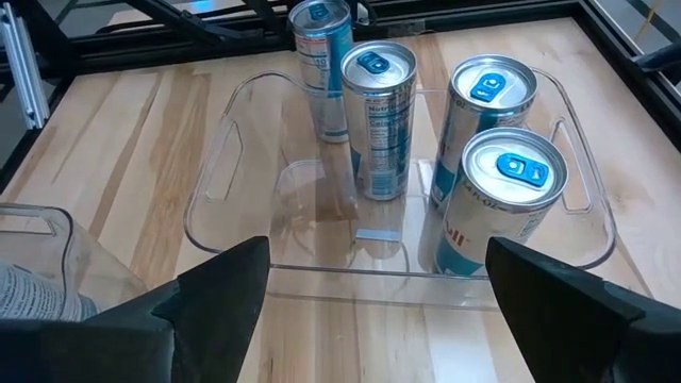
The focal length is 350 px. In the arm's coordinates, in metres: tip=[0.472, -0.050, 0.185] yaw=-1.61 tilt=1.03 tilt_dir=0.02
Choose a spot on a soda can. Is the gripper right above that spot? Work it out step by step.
Soda can: at (512, 176)
Spot straight below the gripper: (384, 372)
Error right in the picture ≈ 0.071 m
Error up in the picture ≈ 0.064 m
Picture right, in the arm's axes = (cos(yaw), sin(yaw)) = (cos(-1.61), sin(-1.61)) = (-0.039, -0.999)
Picture up, in the arm's axes = (-sin(yaw), cos(yaw)) = (0.999, -0.039)
Move = error right × picture right + error up × picture up = 0.071 × (-0.039, -0.999) + 0.064 × (0.999, -0.039) = (0.061, -0.073) m
Target = tip + move = (0.472, -0.050) + (0.061, -0.073) = (0.533, -0.123) m
Length of the move = √(0.061² + (-0.073)²) = 0.095 m
Lined up (within 0.02 m)? 0.095 ≥ 0.02, so no
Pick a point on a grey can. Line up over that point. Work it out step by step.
Grey can: at (493, 83)
Spot straight below the gripper: (384, 372)
Error right in the picture ≈ 0.078 m
Error up in the picture ≈ 0.135 m
Picture right, in the arm's axes = (cos(yaw), sin(yaw)) = (cos(-1.61), sin(-1.61)) = (-0.039, -0.999)
Picture up, in the arm's axes = (-sin(yaw), cos(yaw)) = (0.999, -0.039)
Move = error right × picture right + error up × picture up = 0.078 × (-0.039, -0.999) + 0.135 × (0.999, -0.039) = (0.132, -0.083) m
Target = tip + move = (0.472, -0.050) + (0.132, -0.083) = (0.604, -0.133) m
Length of the move = √(0.132² + (-0.083)²) = 0.156 m
Lined up already (within 0.02 m)? 0.156 ≥ 0.02, so no
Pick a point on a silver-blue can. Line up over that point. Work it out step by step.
Silver-blue can: at (320, 20)
Spot straight below the gripper: (384, 372)
Error right in the picture ≈ -0.035 m
Error up in the picture ≈ 0.232 m
Picture right, in the arm's axes = (cos(yaw), sin(yaw)) = (cos(-1.61), sin(-1.61)) = (-0.039, -0.999)
Picture up, in the arm's axes = (-sin(yaw), cos(yaw)) = (0.999, -0.039)
Move = error right × picture right + error up × picture up = -0.035 × (-0.039, -0.999) + 0.232 × (0.999, -0.039) = (0.233, 0.026) m
Target = tip + move = (0.472, -0.050) + (0.233, 0.026) = (0.705, -0.024) m
Length of the move = √(0.233² + 0.026²) = 0.234 m
Lined up already (within 0.02 m)? 0.234 ≥ 0.02, so no
